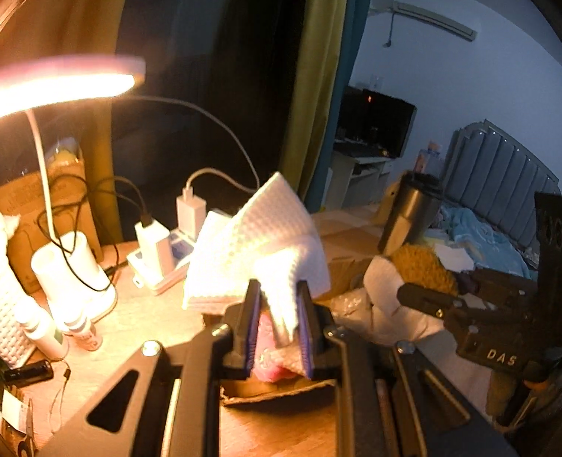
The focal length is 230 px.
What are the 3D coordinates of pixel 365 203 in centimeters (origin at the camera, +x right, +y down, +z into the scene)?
(62.6, -18.8, 160.7)

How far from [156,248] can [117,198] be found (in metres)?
0.27

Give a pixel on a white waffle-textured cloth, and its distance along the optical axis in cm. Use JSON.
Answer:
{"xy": [255, 246], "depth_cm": 12.5}

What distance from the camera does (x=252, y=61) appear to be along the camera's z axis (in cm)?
63.9

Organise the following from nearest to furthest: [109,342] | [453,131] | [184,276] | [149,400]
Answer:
[149,400]
[109,342]
[184,276]
[453,131]

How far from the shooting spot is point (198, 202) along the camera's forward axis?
0.31 meters

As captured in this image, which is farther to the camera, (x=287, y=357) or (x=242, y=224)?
(x=287, y=357)

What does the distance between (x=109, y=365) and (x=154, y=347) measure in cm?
19.8

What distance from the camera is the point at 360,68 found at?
1.55 metres

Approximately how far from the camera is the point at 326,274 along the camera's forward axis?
0.15m

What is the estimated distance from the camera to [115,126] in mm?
373

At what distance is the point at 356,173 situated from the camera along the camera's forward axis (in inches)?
46.49

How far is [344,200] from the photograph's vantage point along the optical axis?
123.0cm

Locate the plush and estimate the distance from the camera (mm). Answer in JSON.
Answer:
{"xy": [422, 267], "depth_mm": 140}

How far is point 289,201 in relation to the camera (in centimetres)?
12.9

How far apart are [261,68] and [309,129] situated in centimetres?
30.1

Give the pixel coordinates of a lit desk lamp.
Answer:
[54,84]

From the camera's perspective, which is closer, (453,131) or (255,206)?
(255,206)

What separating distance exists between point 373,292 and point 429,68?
6.924 ft

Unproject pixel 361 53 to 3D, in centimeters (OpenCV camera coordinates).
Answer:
(72.4, -155.0, 148.7)
